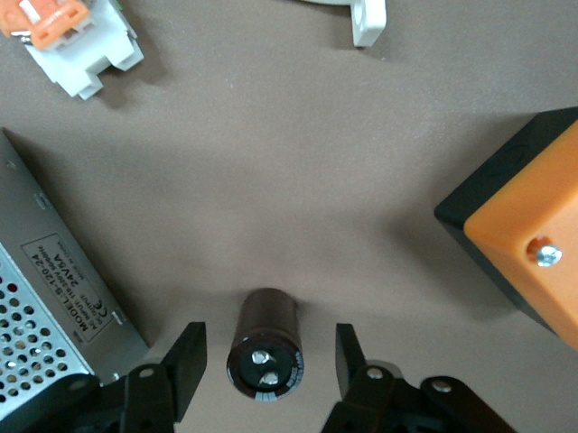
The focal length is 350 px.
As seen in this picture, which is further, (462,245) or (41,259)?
(462,245)

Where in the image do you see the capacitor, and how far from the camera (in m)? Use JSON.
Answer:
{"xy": [265, 347], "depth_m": 0.134}

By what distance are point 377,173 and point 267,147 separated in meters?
0.05

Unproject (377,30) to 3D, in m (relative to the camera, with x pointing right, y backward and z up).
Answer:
(0.032, -0.132, 0.073)

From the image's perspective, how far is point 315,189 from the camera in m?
0.17

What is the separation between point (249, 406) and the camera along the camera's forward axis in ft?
0.62

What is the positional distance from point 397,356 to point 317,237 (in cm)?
7.9

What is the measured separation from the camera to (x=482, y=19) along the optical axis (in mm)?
153

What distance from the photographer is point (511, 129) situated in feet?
0.53

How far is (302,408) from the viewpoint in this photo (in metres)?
0.19

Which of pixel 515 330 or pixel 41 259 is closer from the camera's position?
pixel 41 259

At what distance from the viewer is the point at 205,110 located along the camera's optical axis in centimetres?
15.8

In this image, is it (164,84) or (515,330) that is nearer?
(164,84)

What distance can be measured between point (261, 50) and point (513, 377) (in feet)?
0.70

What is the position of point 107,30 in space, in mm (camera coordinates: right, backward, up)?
(-69, -130, 71)

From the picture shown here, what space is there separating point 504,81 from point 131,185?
0.18m

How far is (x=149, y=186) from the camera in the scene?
0.538 feet

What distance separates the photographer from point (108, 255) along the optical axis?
17.0 centimetres
